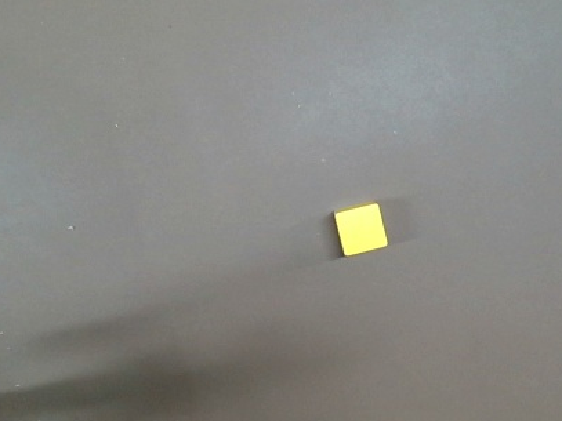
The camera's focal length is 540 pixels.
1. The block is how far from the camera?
~60.2 centimetres.
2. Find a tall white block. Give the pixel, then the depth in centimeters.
I'd need a view that shows the tall white block, and this one doesn't.
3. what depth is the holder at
The camera can't see the holder from here.
